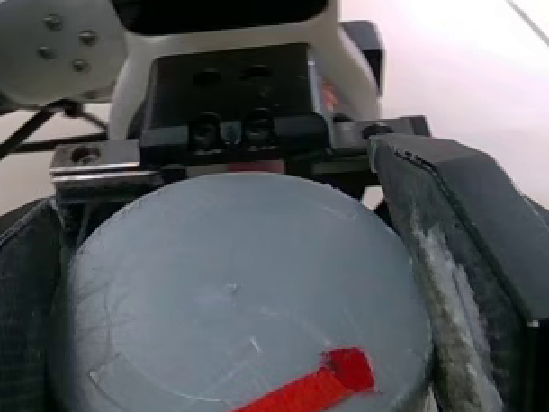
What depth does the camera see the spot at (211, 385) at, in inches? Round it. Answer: It's roughly 3in from the lens.
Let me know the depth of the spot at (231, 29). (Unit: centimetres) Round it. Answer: 14cm.
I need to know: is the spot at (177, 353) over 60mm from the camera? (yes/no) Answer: yes
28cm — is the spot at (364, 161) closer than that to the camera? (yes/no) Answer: yes
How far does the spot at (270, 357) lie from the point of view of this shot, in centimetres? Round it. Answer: Maybe 8cm.
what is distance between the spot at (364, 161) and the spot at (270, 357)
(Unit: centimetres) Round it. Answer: Around 6cm, point to point.
